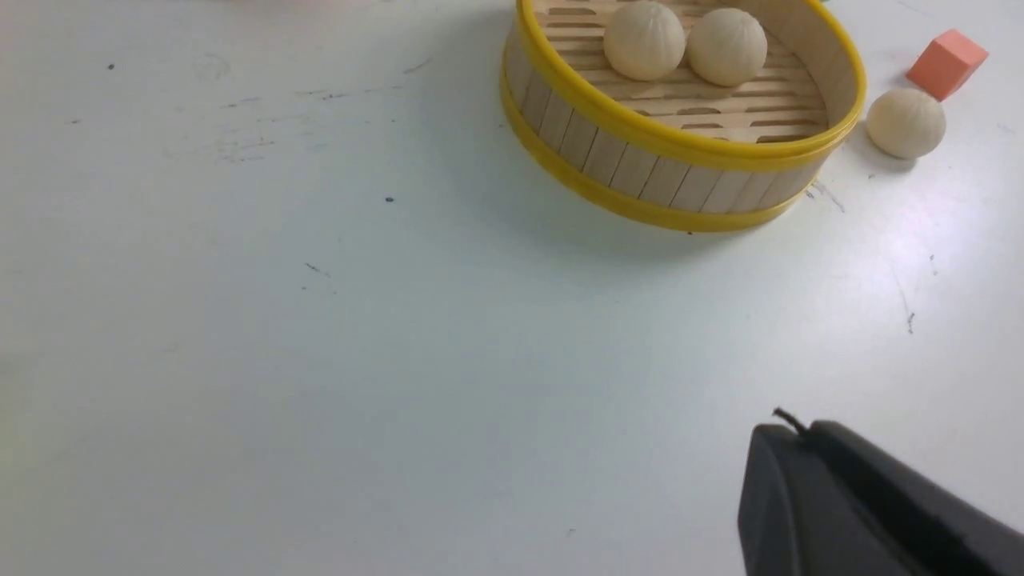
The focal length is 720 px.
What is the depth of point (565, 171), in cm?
42.8
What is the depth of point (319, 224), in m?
0.38
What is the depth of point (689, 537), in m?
0.32
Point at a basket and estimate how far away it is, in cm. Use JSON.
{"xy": [694, 154], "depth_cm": 38.0}
